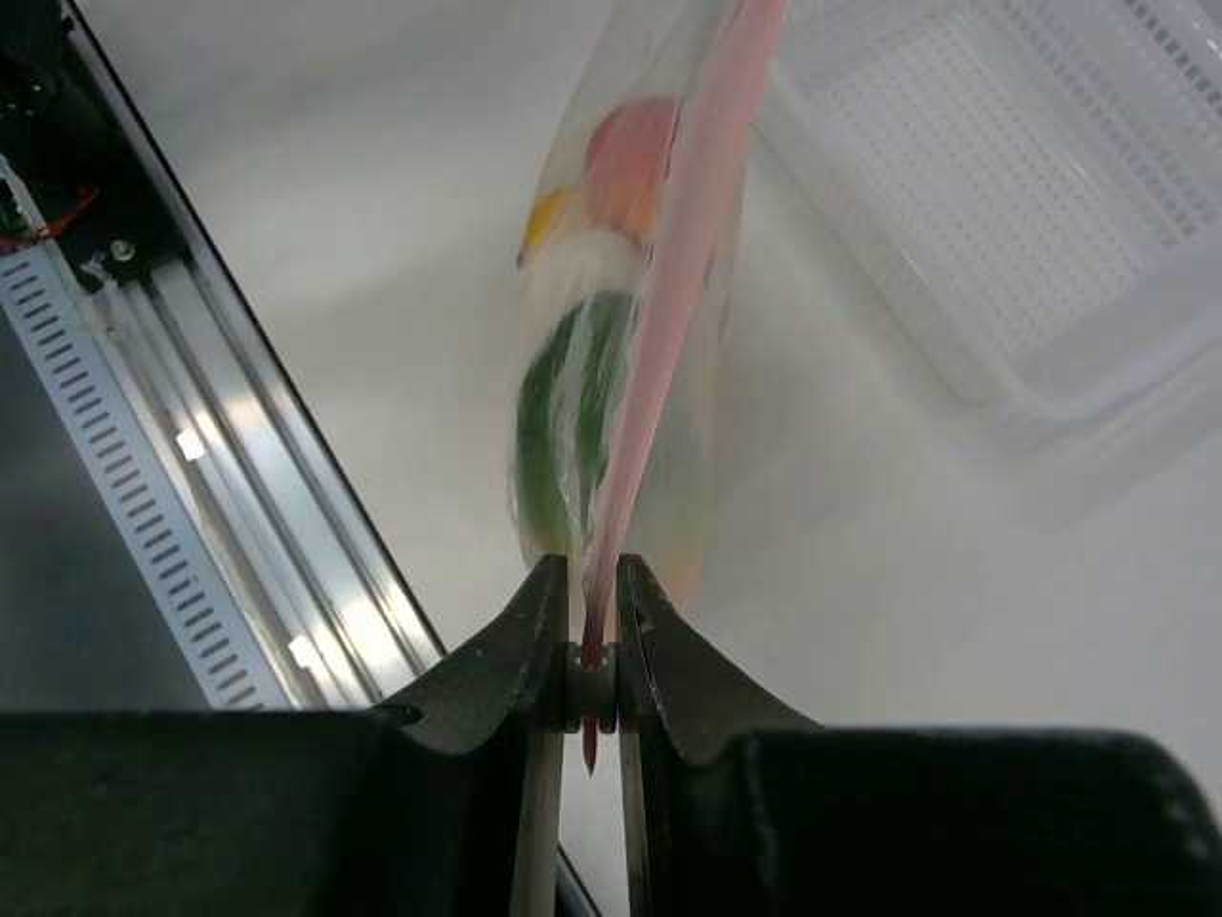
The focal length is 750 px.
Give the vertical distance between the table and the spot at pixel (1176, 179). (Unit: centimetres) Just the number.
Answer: 2.9
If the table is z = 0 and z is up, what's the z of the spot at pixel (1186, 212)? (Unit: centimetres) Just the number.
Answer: 2.9
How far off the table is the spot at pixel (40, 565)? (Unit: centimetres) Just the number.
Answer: 0.0
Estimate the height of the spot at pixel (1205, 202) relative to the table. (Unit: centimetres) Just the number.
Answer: 3.8
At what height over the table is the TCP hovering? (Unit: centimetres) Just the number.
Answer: 32.3
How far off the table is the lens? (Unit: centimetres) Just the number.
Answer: 47.2
